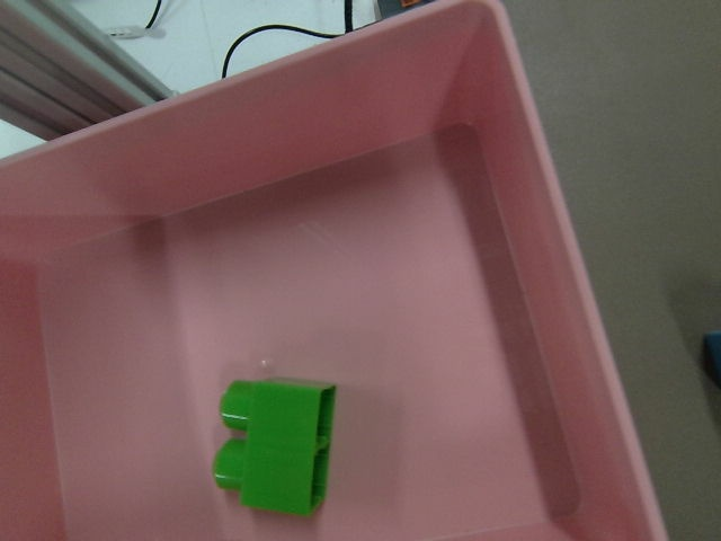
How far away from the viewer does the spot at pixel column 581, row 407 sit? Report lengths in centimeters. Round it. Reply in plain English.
From where the picture was taken, the spot at pixel column 581, row 407 is about 23 centimeters away.

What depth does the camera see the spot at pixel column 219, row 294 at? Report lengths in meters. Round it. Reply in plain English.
Along the camera's viewing axis, the spot at pixel column 219, row 294 is 0.32 meters out.

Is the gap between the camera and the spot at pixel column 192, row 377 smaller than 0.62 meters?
yes

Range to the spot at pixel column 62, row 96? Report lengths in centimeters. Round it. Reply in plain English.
The camera is separated from the spot at pixel column 62, row 96 by 26 centimeters.

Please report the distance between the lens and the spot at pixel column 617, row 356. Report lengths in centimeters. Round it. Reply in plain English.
Measured from the camera, the spot at pixel column 617, row 356 is 27 centimeters away.

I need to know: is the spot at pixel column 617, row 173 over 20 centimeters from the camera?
yes

